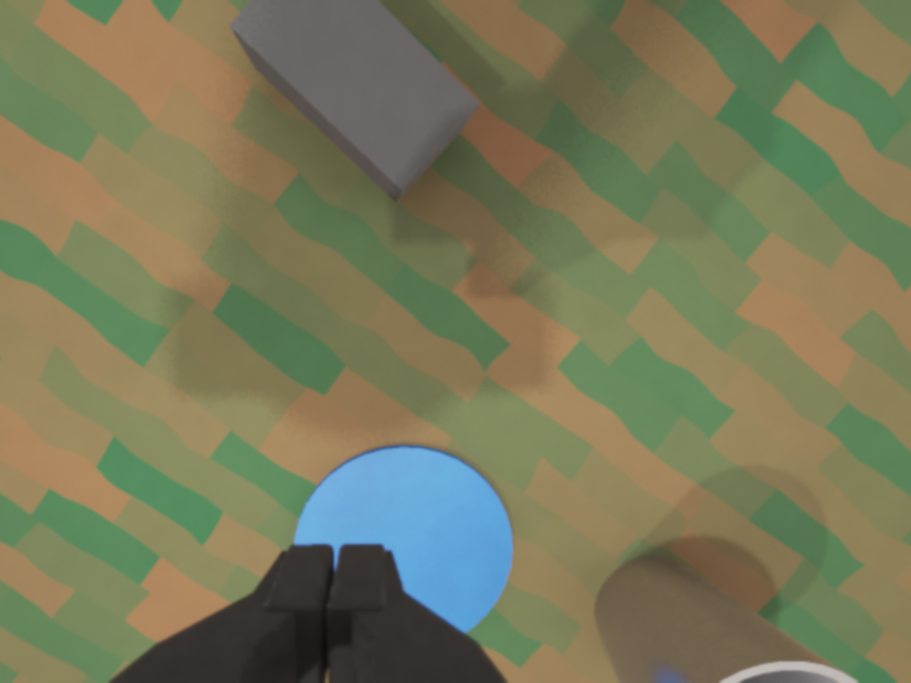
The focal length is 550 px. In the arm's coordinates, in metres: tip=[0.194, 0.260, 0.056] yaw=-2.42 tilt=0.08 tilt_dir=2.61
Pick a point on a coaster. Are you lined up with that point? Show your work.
Coaster: at (420, 524)
Where the gripper would land: (355, 410)
Gap right in the image ≈ 0.027 m
Gap up in the image ≈ -0.051 m
Image right, in the arm's axes = (cos(yaw), sin(yaw)) = (cos(-2.42), sin(-2.42)) = (-0.751, -0.661)
Image up, in the arm's axes = (-sin(yaw), cos(yaw)) = (0.661, -0.751)
Move = gap right * image right + gap up * image up = 0.027 * (-0.751, -0.661) + (-0.051) * (0.661, -0.751) = (-0.054, 0.020) m
New position = tip + move = (0.194, 0.260) + (-0.054, 0.020) = (0.140, 0.280) m
Length of the move = sqrt((-0.054)^2 + 0.020^2) = 0.058 m
Lined up (within 0.02 m)? 0.058 >= 0.02, so no
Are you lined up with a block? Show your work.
Block: at (359, 83)
Where the gripper would land: (355, 410)
Gap right in the image ≈ 0.004 m
Gap up in the image ≈ 0.121 m
Image right, in the arm's axes = (cos(yaw), sin(yaw)) = (cos(-2.42), sin(-2.42)) = (-0.751, -0.661)
Image up, in the arm's axes = (-sin(yaw), cos(yaw)) = (0.661, -0.751)
Move = gap right * image right + gap up * image up = 0.004 * (-0.751, -0.661) + 0.121 * (0.661, -0.751) = (0.077, -0.094) m
New position = tip + move = (0.194, 0.260) + (0.077, -0.094) = (0.271, 0.166) m
Length of the move = sqrt(0.077^2 + (-0.094)^2) = 0.122 m
Lined up (within 0.02 m)? 0.122 >= 0.02, so no
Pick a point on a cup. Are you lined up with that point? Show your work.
Cup: at (695, 632)
Where the gripper would land: (355, 410)
Gap right in the image ≈ 0.118 m
Gap up in the image ≈ -0.065 m
Image right, in the arm's axes = (cos(yaw), sin(yaw)) = (cos(-2.42), sin(-2.42)) = (-0.751, -0.661)
Image up, in the arm's axes = (-sin(yaw), cos(yaw)) = (0.661, -0.751)
Move = gap right * image right + gap up * image up = 0.118 * (-0.751, -0.661) + (-0.065) * (0.661, -0.751) = (-0.132, -0.029) m
New position = tip + move = (0.194, 0.260) + (-0.132, -0.029) = (0.062, 0.231) m
Length of the move = sqrt((-0.132)^2 + (-0.029)^2) = 0.135 m
Lined up (within 0.02 m)? 0.135 >= 0.02, so no
